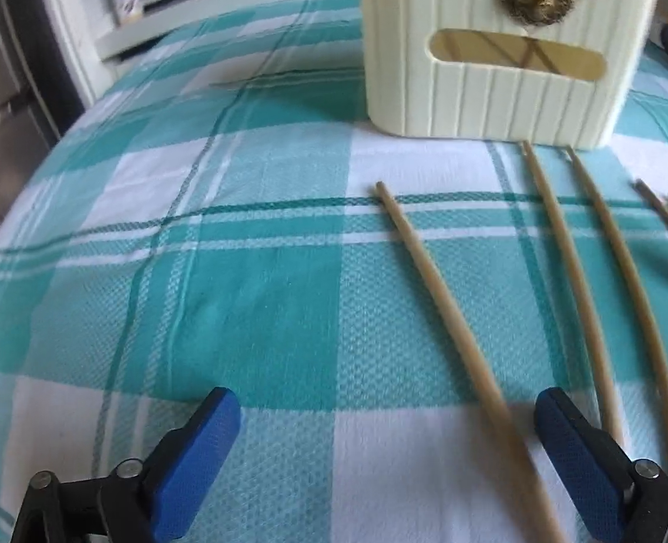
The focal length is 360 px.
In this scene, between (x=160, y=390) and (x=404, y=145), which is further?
(x=404, y=145)

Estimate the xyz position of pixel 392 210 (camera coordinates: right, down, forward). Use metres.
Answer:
(0.025, -0.027, 0.157)

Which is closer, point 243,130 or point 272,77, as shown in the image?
point 243,130

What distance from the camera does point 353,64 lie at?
274 millimetres

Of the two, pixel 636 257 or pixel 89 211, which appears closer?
pixel 636 257

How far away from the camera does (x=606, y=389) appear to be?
93 mm

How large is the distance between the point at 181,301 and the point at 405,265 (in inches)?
3.77

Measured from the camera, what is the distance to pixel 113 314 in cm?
14.9

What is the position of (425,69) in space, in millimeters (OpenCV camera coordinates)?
(42, -102, 158)

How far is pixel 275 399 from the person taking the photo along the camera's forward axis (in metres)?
0.12

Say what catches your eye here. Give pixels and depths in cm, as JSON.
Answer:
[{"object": "cream holder", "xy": [504, 49], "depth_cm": 13.9}]

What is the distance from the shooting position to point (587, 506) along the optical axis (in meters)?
0.06

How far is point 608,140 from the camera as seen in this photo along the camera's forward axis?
0.18m

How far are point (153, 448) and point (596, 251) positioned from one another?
7.88 inches

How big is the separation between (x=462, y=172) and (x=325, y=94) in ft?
0.42

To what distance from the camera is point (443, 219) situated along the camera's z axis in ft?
0.50

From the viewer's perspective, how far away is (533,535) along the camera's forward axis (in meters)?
0.07

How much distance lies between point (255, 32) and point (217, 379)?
0.45 metres
